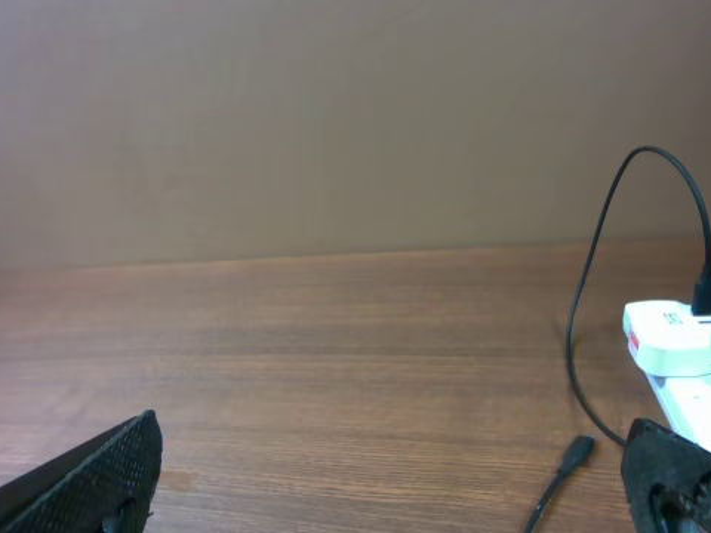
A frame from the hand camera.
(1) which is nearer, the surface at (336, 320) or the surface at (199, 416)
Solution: the surface at (199, 416)
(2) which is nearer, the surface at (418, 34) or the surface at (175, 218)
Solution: the surface at (418, 34)
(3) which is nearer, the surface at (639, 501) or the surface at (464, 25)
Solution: the surface at (639, 501)
